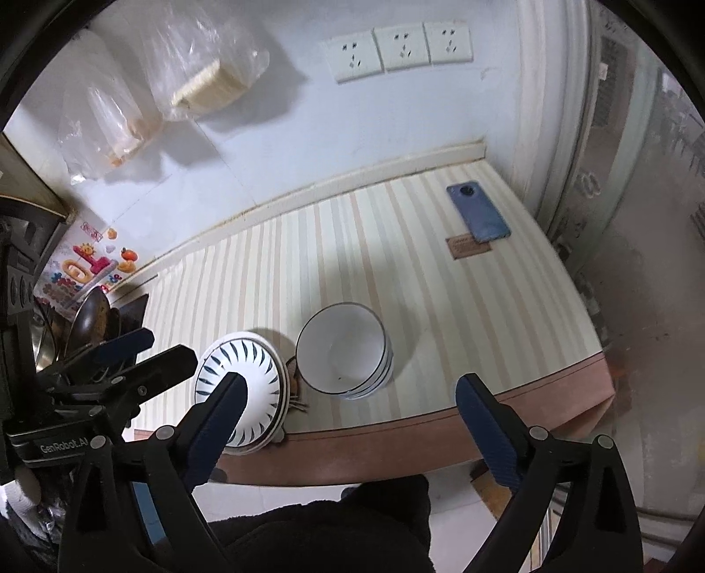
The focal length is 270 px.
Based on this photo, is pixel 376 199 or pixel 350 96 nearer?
pixel 350 96

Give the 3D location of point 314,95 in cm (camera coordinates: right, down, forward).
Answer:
(-6.8, -36.2, 38.6)

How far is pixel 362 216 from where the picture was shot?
53.8cm

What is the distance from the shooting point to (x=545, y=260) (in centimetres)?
38.6

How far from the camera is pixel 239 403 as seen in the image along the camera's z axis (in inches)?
4.09

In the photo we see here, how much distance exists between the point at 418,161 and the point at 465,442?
0.543 metres

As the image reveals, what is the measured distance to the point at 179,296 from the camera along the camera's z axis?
0.599m

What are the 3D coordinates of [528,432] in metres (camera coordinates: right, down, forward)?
(0.057, 0.043, 0.067)

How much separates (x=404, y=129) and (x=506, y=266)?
335mm

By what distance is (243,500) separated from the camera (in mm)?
1004

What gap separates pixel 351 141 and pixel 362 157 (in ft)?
0.157

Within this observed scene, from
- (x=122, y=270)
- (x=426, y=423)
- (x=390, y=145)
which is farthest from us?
(x=122, y=270)

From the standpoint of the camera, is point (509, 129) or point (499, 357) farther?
point (509, 129)

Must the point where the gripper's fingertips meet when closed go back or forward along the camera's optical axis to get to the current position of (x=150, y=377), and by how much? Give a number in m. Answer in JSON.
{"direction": "back", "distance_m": 0.025}

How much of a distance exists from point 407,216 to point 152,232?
2.088 ft

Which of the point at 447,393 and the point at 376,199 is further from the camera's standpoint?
the point at 376,199

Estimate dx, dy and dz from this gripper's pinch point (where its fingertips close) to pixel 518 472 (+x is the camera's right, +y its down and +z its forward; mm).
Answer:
(48, 14, -72)

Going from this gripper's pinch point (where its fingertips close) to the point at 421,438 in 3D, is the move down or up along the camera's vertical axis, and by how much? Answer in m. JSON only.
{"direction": "down", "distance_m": 0.152}

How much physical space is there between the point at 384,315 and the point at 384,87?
0.413 m

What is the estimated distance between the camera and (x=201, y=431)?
7.2 centimetres

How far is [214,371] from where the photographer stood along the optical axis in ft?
1.411

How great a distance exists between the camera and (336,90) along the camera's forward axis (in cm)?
38.3

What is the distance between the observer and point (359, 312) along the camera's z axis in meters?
0.352

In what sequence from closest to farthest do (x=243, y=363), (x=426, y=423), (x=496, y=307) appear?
(x=426, y=423), (x=496, y=307), (x=243, y=363)

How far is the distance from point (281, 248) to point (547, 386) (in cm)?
54.9

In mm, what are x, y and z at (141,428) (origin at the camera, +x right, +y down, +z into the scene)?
(-502, 307, 450)

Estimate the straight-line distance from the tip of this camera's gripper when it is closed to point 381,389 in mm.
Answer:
265
